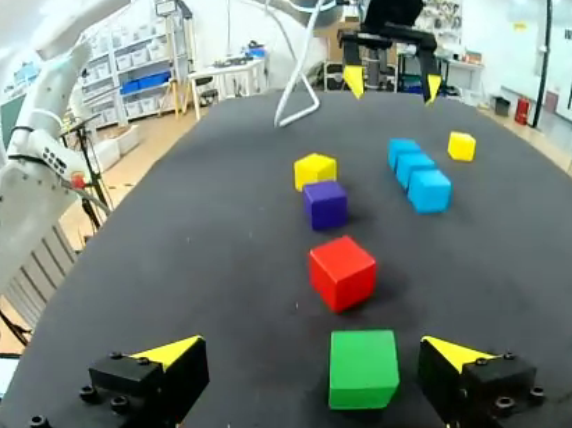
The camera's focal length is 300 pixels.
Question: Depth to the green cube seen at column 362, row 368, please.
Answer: 10.8 cm

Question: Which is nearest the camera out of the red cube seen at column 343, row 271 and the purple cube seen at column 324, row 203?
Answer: The red cube

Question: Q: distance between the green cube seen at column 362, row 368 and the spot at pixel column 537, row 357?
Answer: 12.2 cm

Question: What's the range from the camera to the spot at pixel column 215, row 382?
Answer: 13.7 cm

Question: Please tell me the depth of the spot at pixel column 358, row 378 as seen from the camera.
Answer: 10.4 cm

